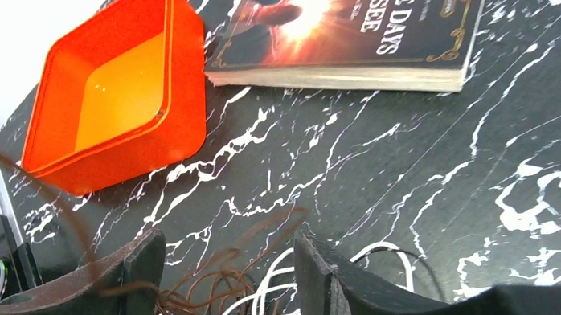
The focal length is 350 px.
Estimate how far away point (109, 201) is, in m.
0.355
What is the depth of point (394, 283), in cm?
20.7
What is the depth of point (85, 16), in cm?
53.5
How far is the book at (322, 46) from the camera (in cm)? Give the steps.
Actual size ~ 20.9 cm
Edge pixels: (218, 46), (472, 46)
Size in pixels = 472 - 218 = 254 px
Depth = focal length * actual size / size in pixels = 350 * 20.9 / 254 = 28.8 cm
